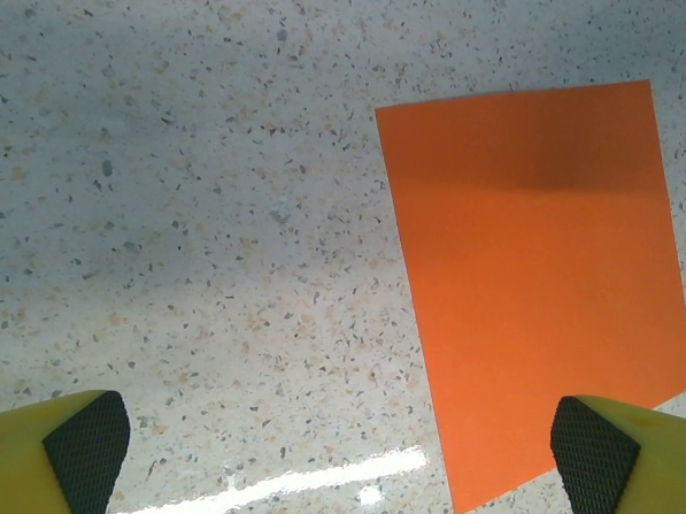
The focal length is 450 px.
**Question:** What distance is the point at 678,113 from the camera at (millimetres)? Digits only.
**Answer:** 278

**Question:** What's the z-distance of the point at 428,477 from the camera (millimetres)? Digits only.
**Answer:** 204

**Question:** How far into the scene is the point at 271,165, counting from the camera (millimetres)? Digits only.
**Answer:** 176

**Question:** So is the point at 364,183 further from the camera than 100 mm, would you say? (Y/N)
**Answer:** Y

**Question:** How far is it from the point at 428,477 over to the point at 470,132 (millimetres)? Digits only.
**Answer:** 161

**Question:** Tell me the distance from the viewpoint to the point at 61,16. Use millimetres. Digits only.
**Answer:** 147

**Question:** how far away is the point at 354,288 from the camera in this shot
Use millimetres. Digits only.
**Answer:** 190

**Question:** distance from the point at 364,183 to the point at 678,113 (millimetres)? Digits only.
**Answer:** 225

